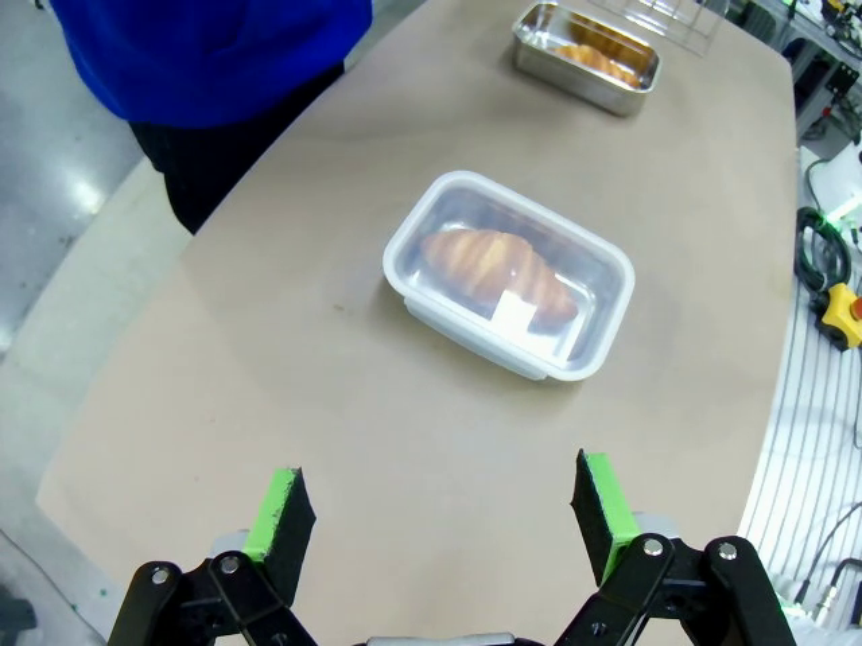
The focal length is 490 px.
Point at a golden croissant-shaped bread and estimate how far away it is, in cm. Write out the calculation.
Location: (482, 263)
Endpoints: (421, 248), (568, 290)
Size in the image = √((568 - 421)² + (290 - 248)²) = 153 px
Physical size ≈ 13.4 cm
Distance = focal length · physical size / size in the image = 490 · 13.4 / 153 = 42.9 cm
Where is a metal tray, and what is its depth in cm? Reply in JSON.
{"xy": [548, 26], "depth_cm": 58.5}
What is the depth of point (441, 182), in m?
0.41
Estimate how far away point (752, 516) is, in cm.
51.0
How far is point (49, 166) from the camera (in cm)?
155.9
